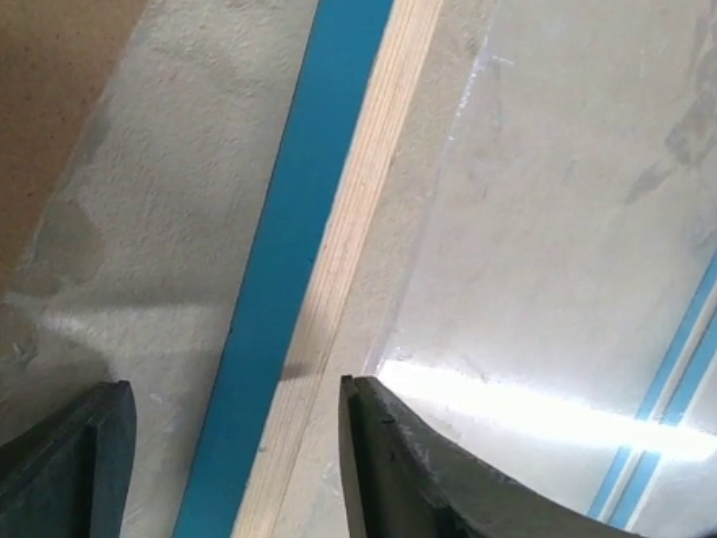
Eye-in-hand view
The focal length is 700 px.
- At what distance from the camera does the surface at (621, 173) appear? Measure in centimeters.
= 27.2
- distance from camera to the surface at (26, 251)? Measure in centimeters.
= 11.7
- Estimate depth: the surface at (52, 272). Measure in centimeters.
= 12.3
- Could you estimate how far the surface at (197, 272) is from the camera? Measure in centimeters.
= 14.7
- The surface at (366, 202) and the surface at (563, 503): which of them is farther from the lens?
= surface at (563, 503)
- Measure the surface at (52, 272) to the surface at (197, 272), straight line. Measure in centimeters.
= 3.3
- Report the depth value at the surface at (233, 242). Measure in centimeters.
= 15.1
